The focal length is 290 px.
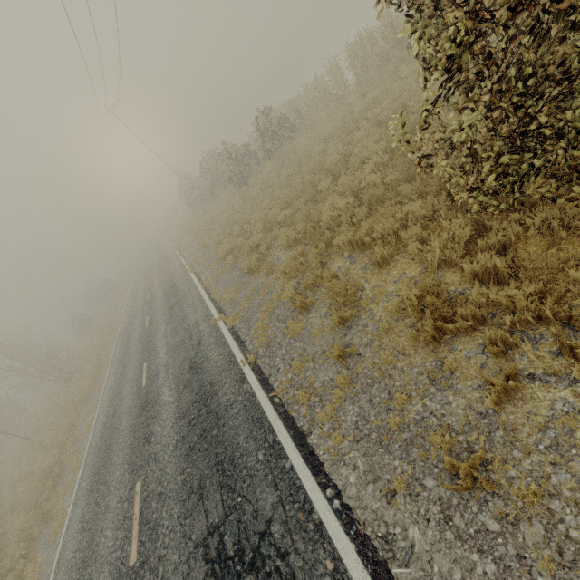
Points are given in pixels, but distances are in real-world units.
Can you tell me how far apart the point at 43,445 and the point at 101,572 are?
1543cm

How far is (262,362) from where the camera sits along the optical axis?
652 cm

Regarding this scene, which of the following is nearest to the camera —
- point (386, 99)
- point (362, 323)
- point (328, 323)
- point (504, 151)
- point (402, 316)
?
point (504, 151)

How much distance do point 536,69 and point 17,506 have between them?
69.5 feet

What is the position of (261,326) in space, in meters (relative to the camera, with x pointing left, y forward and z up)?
(0.73, 7.39, -0.94)

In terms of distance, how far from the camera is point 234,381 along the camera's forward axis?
657 centimetres

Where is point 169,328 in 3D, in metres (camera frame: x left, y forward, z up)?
(5.19, 12.45, -1.65)

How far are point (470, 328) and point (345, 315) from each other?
2.10 m

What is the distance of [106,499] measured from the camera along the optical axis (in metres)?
7.35

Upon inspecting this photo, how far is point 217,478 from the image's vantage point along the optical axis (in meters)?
5.05

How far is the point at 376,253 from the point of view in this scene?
18.6 feet

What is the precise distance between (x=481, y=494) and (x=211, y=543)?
3825 millimetres

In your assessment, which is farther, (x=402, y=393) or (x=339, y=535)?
(x=402, y=393)

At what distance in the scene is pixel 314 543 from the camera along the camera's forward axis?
11.1 feet

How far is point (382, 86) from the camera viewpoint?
455 inches

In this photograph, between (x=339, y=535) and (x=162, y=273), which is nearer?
(x=339, y=535)

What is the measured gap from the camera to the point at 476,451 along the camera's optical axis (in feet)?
9.78

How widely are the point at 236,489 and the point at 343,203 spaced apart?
6.68 meters

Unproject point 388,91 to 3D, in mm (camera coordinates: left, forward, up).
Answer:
(-3571, 10531, 7224)

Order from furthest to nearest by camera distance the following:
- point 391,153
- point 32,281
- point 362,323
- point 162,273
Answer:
point 32,281, point 162,273, point 391,153, point 362,323

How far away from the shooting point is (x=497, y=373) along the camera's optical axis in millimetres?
3250

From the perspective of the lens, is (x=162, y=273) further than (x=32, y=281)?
No
